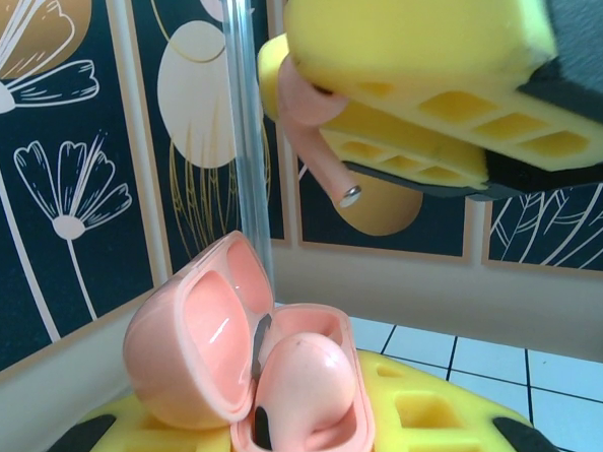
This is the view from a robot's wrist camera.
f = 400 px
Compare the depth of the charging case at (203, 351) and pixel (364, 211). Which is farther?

Pixel (364, 211), it's more distant.

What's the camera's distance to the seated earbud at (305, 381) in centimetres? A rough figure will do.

The seated earbud at (305, 381) sits about 6 centimeters away.

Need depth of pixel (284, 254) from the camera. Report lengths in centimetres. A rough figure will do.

Depth: 86 centimeters.

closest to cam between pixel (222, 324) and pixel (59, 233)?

Going with pixel (222, 324).

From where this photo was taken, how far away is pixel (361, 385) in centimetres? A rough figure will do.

I'd estimate 7 centimeters.

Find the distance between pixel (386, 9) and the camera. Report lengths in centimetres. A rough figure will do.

I'd say 6 centimeters.

